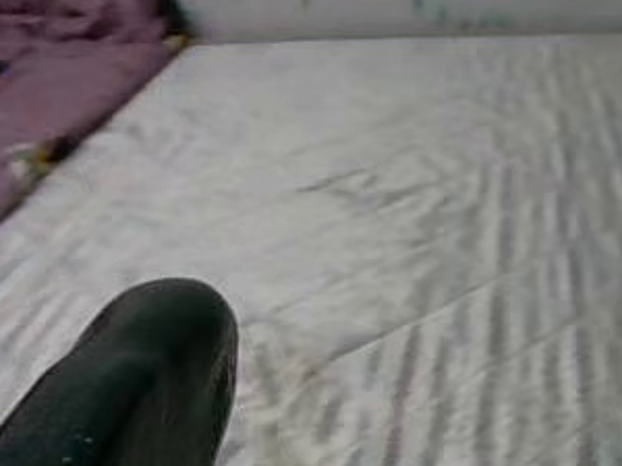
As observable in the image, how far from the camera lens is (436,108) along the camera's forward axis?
3.690 feet

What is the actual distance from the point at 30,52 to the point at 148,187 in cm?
51.3

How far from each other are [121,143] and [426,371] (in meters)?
0.636

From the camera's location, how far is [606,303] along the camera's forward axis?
704 mm

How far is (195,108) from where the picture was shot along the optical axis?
1.227 meters

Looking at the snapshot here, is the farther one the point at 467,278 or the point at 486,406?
the point at 467,278

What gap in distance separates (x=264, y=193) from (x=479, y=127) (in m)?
0.289

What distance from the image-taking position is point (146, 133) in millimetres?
1173

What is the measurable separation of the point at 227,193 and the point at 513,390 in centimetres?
46.6

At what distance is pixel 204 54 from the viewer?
4.707 feet

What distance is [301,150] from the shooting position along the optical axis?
106.3 centimetres

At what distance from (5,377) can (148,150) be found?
0.444 metres

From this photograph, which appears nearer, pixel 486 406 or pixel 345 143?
pixel 486 406

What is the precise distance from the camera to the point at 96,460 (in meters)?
0.069

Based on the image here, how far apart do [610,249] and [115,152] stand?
0.646m

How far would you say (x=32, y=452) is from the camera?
6.8 centimetres

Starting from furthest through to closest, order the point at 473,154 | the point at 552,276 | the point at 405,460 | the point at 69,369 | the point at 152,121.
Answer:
the point at 152,121
the point at 473,154
the point at 552,276
the point at 405,460
the point at 69,369

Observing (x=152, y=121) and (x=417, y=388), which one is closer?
(x=417, y=388)

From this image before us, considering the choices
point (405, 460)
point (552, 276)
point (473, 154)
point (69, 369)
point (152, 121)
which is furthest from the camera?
point (152, 121)

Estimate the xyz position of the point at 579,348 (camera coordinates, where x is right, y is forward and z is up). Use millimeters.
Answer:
(217, 656, -94)

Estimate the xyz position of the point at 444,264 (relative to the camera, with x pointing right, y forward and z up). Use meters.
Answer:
(0.127, 0.792, -0.030)

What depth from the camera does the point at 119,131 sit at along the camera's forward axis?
1.191 meters

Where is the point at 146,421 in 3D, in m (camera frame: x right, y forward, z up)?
(-0.014, 0.077, -0.017)
